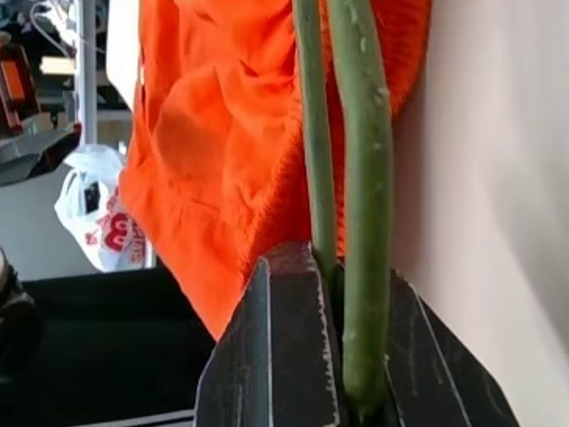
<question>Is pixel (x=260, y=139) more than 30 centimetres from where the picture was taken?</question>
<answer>no</answer>
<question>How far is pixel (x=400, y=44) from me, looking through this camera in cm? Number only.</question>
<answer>16.0</answer>
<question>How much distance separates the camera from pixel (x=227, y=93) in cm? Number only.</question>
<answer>22.0</answer>
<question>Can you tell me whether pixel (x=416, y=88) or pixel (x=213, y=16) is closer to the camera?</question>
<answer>pixel (x=416, y=88)</answer>
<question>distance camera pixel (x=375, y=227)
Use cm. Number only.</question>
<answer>6.2</answer>
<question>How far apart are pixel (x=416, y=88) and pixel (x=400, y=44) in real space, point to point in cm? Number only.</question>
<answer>1.4</answer>
